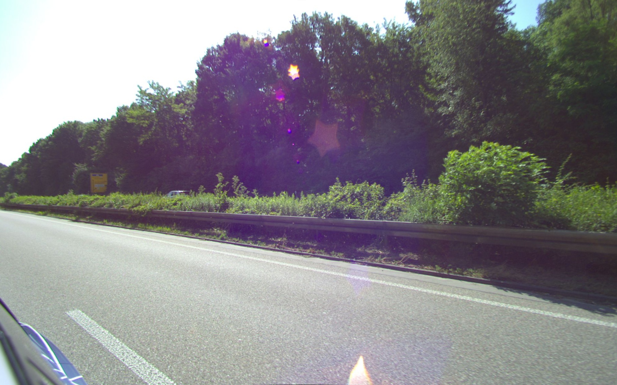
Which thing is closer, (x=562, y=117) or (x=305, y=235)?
(x=305, y=235)

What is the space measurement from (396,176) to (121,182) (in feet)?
174

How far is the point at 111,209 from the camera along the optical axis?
1766cm

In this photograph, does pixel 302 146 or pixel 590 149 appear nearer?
pixel 590 149

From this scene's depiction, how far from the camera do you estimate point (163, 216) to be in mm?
13654

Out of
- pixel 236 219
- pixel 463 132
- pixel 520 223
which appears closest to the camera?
pixel 520 223

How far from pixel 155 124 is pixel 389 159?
1731 inches

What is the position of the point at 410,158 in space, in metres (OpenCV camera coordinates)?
(8.09, -2.39, 24.35)

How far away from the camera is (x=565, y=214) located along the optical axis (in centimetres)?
521

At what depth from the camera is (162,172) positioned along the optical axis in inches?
2179

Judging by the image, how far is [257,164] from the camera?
118ft

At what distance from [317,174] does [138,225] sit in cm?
1667

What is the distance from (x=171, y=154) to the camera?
55.3 meters

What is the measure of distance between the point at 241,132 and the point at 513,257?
35.3m

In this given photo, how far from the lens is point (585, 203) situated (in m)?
5.45

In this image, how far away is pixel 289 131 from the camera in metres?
35.2

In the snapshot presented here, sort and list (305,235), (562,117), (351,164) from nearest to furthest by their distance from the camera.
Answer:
(305,235) → (562,117) → (351,164)

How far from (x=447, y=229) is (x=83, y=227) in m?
17.2

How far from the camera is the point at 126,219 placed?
17.0m

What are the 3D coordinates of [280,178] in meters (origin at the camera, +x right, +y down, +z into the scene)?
(-2.36, -1.28, 32.83)

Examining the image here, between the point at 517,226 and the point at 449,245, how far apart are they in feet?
3.80

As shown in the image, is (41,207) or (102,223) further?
(41,207)

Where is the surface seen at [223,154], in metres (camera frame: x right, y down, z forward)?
(-10.79, -4.88, 42.97)
